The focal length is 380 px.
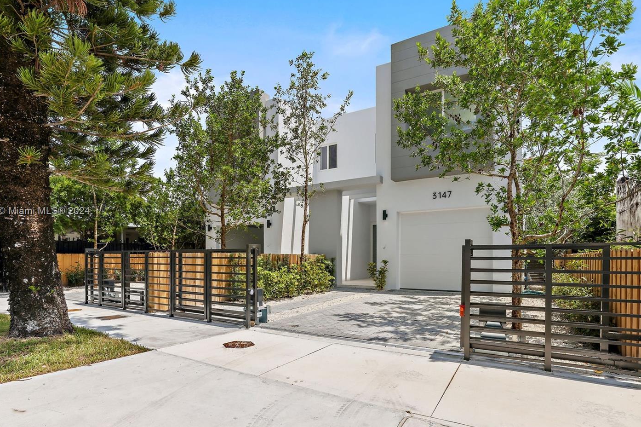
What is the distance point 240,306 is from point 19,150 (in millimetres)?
4808

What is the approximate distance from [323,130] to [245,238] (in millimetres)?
8354

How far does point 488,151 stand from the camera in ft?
23.6

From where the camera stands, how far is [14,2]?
5300mm

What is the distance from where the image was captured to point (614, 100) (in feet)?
18.5

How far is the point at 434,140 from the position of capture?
26.9 ft

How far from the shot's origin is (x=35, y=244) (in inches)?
225

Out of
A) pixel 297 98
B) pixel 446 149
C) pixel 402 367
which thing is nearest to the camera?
pixel 402 367

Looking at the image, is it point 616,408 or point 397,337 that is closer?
point 616,408

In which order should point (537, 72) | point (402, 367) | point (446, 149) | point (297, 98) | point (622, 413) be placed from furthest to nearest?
1. point (297, 98)
2. point (446, 149)
3. point (537, 72)
4. point (402, 367)
5. point (622, 413)

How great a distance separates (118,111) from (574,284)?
6.80 meters

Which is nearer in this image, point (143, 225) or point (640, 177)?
point (640, 177)

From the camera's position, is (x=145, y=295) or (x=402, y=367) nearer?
(x=402, y=367)

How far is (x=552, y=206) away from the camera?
12073 millimetres

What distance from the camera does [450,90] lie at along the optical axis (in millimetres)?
7978

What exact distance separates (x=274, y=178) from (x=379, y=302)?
16.3ft

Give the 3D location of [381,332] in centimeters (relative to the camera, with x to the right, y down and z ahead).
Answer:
(103, 202, 649)

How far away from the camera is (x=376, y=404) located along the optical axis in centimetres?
350

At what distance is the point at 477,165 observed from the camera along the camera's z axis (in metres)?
8.40

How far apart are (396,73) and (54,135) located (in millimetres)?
10163

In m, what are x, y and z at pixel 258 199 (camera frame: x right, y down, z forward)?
(-1.83, -0.40, 11.23)

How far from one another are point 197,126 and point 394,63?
23.1 feet

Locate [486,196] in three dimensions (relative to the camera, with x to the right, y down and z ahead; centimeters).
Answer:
(330, -33, 769)
